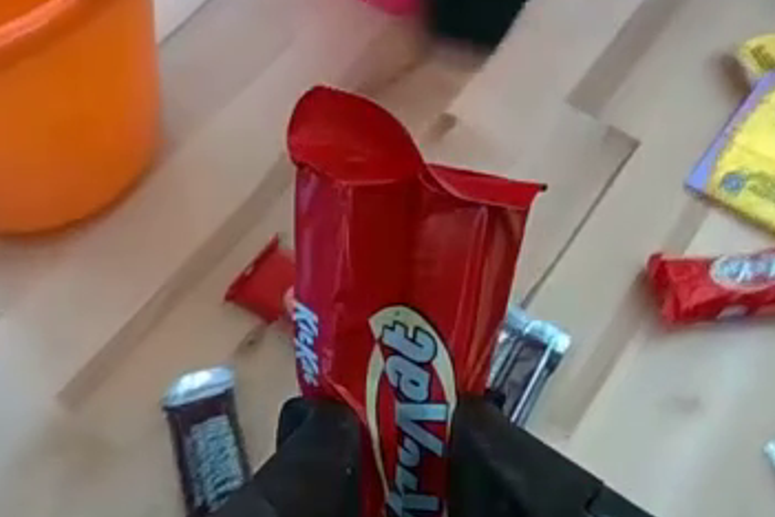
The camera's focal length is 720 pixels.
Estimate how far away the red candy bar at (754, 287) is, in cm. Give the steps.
True size ~ 2.6 cm
Endpoints: (752, 256), (757, 315)
Size in pixels = sqrt((757 - 752)**2 + (315 - 256)**2) = 59 px
Depth = focal length * true size / size in pixels = 720 * 2.6 / 59 = 31.7 cm
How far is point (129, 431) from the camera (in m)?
0.282
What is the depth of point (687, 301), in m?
0.299
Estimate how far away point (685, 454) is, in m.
0.284
